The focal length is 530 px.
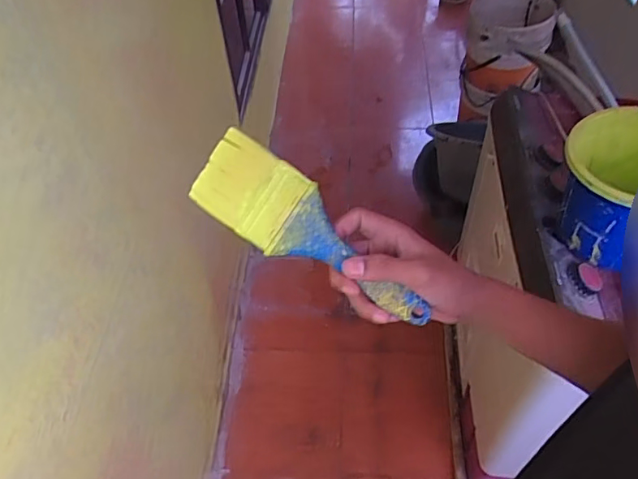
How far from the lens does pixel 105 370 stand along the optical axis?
3.207ft

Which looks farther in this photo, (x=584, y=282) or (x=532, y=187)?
(x=532, y=187)

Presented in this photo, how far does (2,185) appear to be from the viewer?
24.94 inches

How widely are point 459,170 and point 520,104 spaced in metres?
0.55

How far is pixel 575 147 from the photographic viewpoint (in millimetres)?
851

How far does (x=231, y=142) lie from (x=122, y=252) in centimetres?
72.3

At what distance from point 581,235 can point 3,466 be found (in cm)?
90.3

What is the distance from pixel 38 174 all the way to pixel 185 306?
2.646 ft

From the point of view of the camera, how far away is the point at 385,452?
5.432ft

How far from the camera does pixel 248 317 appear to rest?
1.92 metres

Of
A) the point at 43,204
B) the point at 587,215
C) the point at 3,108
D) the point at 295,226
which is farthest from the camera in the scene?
the point at 587,215

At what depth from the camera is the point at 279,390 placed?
1.81 m

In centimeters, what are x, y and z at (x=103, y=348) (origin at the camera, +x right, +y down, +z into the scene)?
(-39.0, 19.7, 95.9)

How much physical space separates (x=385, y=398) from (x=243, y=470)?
1.647 feet

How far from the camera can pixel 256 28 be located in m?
2.23

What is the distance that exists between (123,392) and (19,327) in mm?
419

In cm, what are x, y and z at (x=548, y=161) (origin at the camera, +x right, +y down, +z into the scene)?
(47.6, -16.3, 110.1)

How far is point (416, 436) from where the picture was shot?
1.66 meters

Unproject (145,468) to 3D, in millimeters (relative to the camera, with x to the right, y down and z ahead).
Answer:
(-410, 541, 1254)

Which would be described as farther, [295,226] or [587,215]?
[587,215]

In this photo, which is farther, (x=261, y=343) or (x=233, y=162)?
(x=261, y=343)

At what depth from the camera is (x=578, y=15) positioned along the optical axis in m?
1.39

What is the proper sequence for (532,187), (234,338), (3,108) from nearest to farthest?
(3,108) < (532,187) < (234,338)
